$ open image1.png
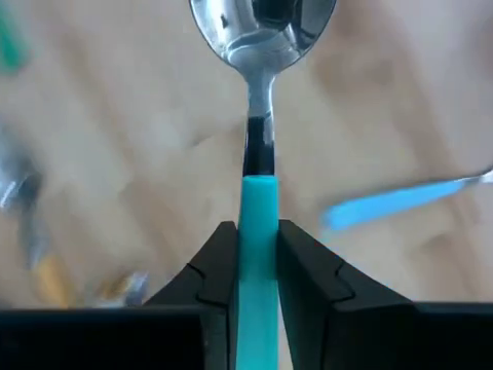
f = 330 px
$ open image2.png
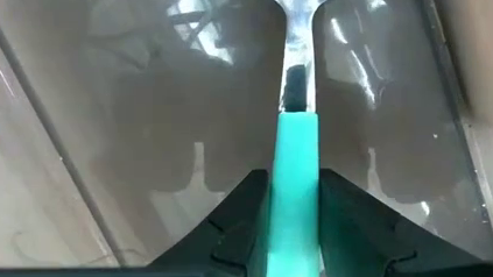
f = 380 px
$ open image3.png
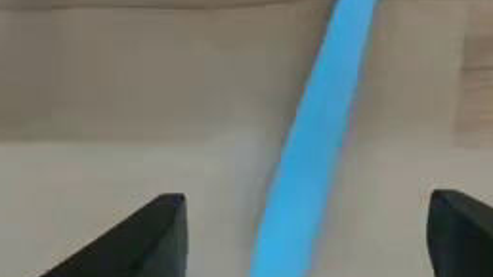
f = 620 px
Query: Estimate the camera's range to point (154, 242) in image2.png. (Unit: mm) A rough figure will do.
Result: around 135 millimeters
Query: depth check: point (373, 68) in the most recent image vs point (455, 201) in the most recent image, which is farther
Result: point (373, 68) in the most recent image
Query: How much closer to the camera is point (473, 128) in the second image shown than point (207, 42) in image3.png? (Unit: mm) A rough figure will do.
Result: 52 millimeters
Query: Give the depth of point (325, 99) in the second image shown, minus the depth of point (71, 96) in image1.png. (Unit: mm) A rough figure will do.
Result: -97 millimeters
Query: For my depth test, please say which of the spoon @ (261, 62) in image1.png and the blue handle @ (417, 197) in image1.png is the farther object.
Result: the blue handle
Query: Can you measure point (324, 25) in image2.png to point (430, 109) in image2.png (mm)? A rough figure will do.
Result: around 40 millimeters
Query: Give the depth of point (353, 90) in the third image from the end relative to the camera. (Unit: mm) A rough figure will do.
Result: around 209 millimeters
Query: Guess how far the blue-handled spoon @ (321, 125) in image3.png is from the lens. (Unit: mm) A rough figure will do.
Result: around 161 millimeters
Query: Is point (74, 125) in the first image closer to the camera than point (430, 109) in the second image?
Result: no
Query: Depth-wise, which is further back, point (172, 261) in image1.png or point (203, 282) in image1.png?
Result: point (172, 261) in image1.png
